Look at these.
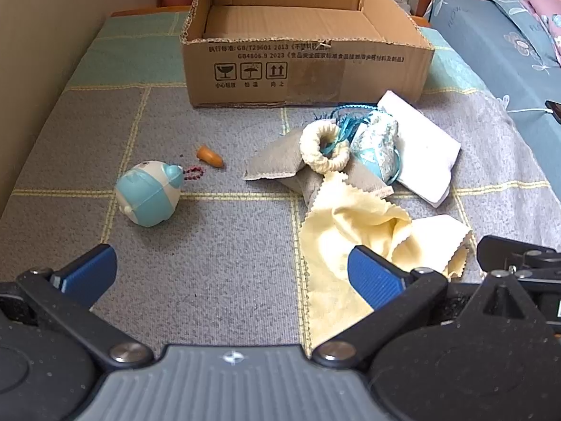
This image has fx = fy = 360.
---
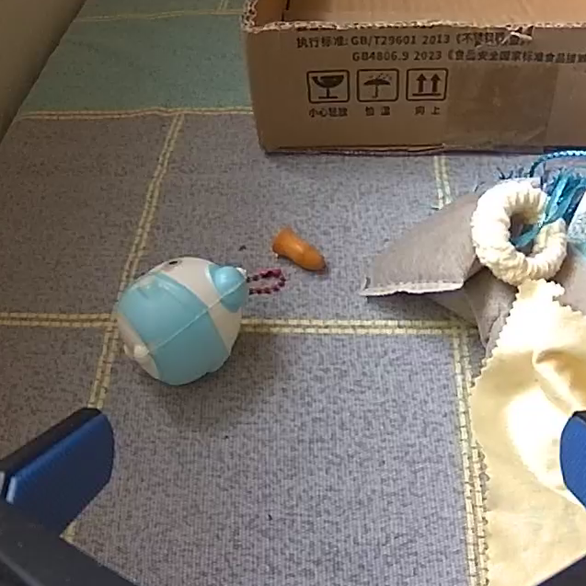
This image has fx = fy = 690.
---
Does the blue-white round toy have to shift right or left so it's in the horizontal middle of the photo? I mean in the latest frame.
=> right
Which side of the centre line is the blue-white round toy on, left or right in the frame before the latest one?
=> left
